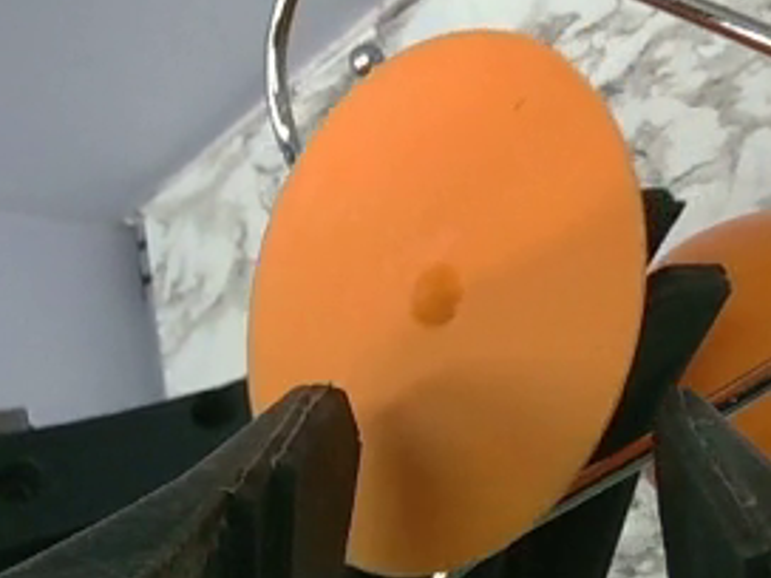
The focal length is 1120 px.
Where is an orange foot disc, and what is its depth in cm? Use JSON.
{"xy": [454, 250], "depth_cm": 15.0}
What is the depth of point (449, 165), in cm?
15.3
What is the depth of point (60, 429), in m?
0.179
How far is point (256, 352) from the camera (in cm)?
17.3
